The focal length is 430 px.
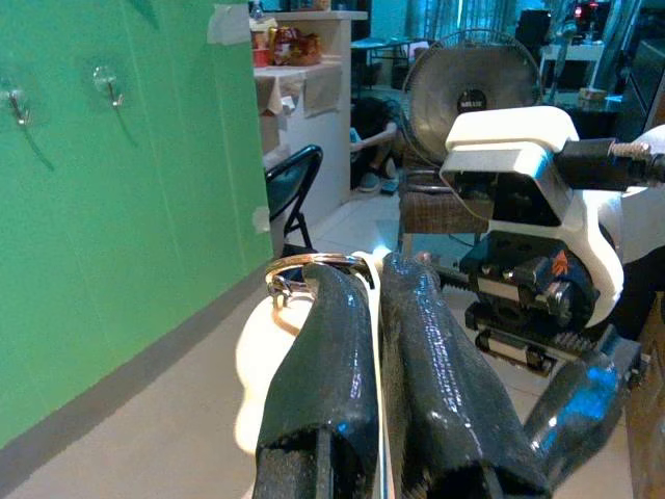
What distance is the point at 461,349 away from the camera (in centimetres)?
6.4

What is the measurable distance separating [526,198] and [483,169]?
0.020 m

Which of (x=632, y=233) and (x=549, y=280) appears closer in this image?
(x=549, y=280)

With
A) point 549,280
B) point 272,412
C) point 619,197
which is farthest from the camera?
point 619,197

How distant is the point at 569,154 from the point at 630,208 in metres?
0.086

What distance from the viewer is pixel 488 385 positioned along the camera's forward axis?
60 mm

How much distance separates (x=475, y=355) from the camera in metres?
0.065

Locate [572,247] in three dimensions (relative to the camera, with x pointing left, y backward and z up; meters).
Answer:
(-0.094, -0.166, 0.000)

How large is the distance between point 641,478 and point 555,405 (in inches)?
36.14

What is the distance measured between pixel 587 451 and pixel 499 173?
91 mm

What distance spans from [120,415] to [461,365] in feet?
2.058

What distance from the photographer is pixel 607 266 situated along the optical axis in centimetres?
16.7

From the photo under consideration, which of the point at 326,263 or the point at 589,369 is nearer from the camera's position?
the point at 326,263

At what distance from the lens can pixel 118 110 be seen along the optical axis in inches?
17.74

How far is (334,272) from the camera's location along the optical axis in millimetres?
90

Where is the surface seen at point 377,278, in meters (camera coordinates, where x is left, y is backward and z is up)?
(-0.010, -0.096, -0.007)

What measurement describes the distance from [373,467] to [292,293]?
6.6 cm

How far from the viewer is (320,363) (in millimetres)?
63

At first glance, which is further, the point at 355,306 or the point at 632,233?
the point at 632,233

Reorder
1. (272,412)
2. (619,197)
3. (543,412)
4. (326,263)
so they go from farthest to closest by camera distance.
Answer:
(619,197), (543,412), (326,263), (272,412)

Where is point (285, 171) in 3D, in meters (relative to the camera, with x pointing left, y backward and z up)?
(0.104, -0.881, 0.160)

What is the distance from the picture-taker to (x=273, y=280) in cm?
12.6

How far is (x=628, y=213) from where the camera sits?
0.199 metres
